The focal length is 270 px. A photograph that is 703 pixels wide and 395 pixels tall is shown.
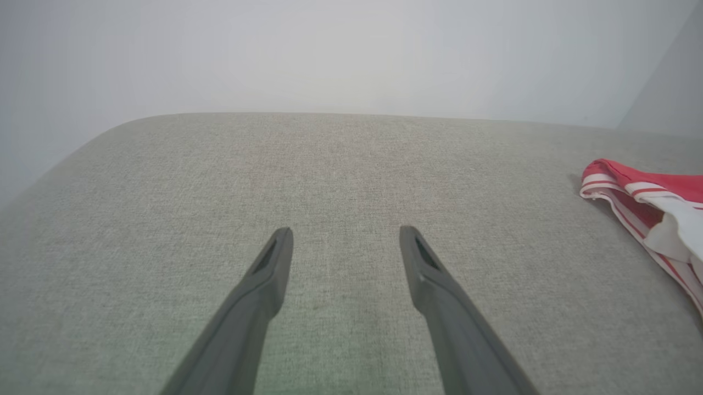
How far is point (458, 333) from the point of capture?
6.4cm

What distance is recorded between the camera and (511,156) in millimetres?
284

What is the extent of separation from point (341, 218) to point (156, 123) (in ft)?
1.024

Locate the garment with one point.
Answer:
(648,186)

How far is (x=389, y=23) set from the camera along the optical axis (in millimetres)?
463

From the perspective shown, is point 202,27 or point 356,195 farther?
point 202,27

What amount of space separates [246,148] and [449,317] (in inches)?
10.64

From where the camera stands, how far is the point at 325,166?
0.836 ft

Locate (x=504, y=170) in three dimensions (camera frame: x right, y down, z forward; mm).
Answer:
(148, -39, 260)

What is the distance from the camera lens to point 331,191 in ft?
0.744

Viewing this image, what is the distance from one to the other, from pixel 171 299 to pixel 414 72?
0.538 m

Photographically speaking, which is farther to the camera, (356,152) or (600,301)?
(356,152)

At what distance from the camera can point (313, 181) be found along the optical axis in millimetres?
237

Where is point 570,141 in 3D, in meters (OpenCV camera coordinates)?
(0.275, -0.086, 0.328)

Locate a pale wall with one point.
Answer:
[330, 54]

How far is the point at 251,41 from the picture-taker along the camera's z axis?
463 millimetres

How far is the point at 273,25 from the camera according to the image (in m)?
0.452

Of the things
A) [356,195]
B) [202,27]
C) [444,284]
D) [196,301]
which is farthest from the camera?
[202,27]

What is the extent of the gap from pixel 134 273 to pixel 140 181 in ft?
0.370
